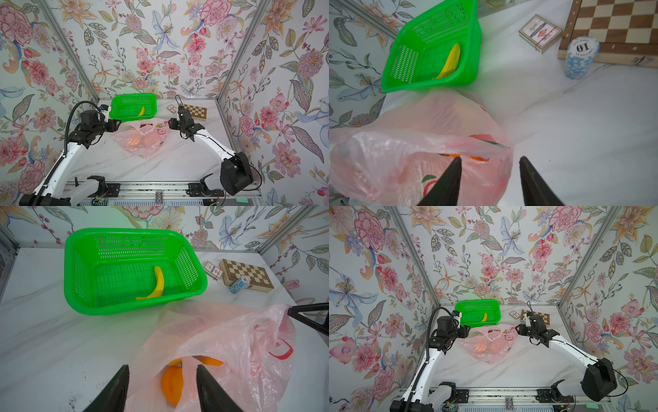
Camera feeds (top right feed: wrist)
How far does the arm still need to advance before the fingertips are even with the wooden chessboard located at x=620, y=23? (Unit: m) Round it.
0.17m or so.

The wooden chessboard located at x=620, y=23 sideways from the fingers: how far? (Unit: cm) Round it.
Estimate: 23cm to the right.

